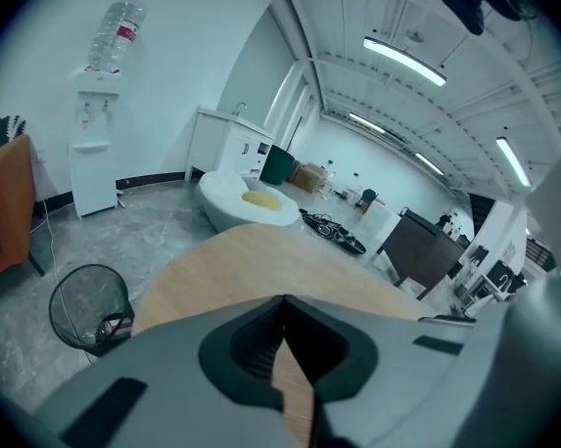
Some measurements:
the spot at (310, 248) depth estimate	0.39 m
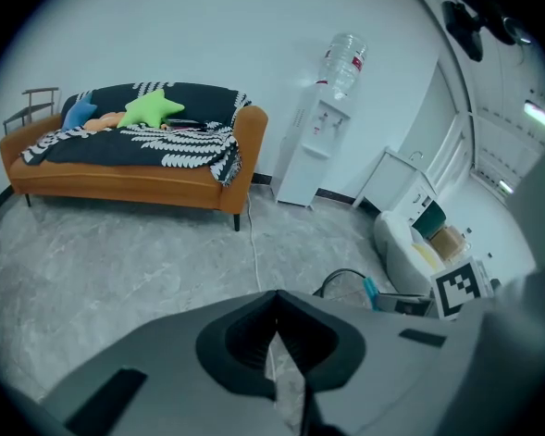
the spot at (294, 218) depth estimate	0.96 m
